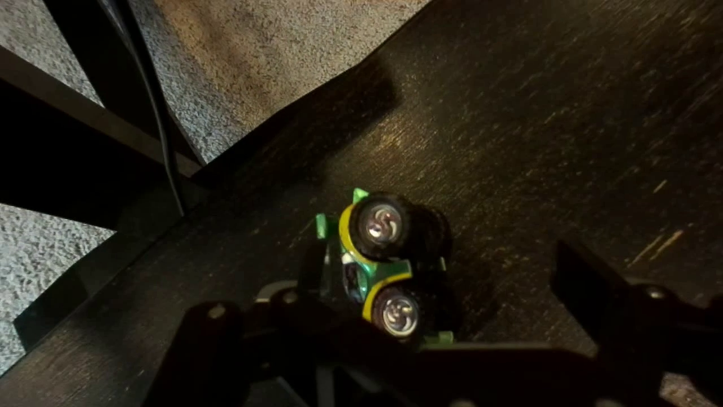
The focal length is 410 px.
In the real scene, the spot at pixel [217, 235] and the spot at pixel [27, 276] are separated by 68 cm, point to point.
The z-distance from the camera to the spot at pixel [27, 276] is 71 cm.
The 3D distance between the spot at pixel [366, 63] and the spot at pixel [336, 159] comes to 7 cm.
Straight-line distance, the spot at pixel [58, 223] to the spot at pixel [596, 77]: 84 cm.
